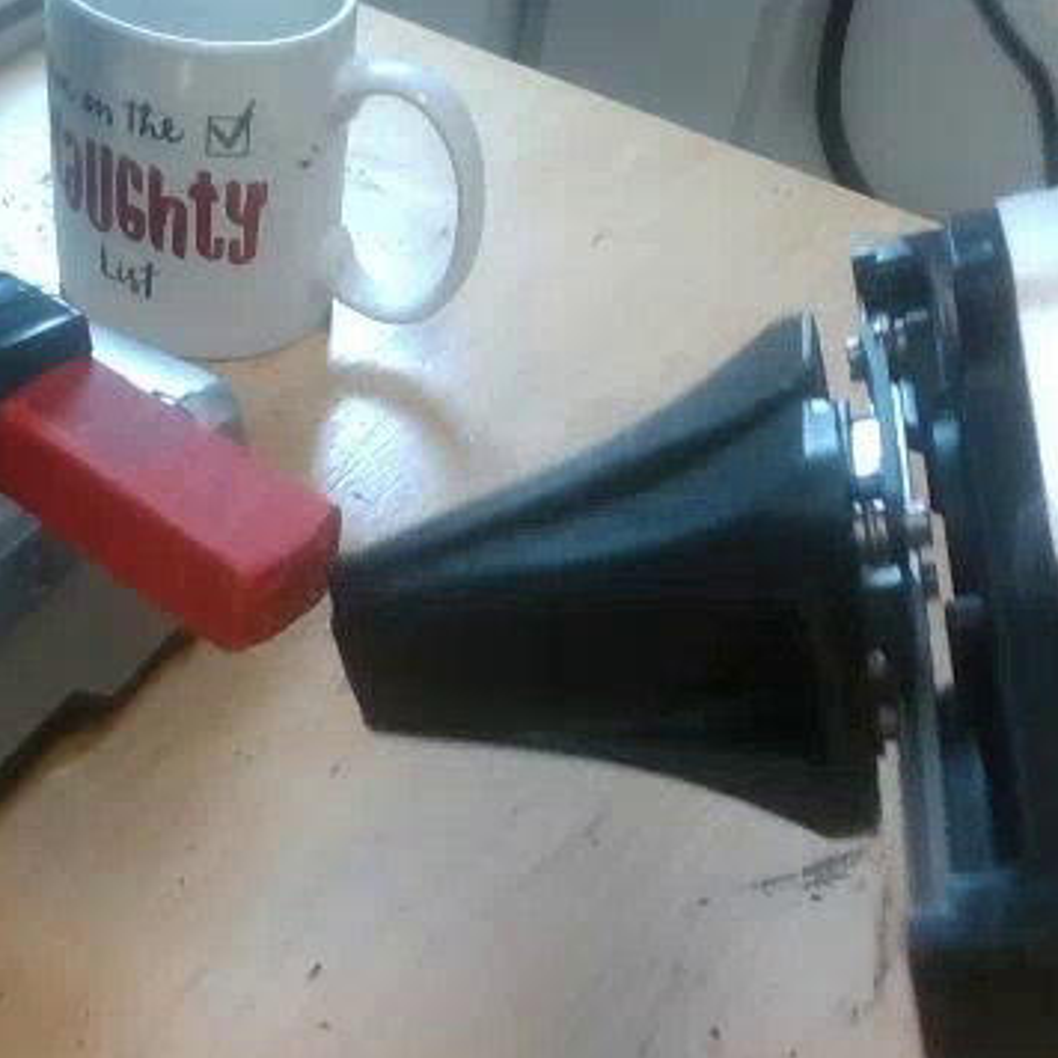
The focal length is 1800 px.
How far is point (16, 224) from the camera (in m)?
0.547
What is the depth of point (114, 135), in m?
0.469
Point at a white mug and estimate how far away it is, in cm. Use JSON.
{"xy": [209, 90], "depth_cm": 45.5}
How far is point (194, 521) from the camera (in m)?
0.240
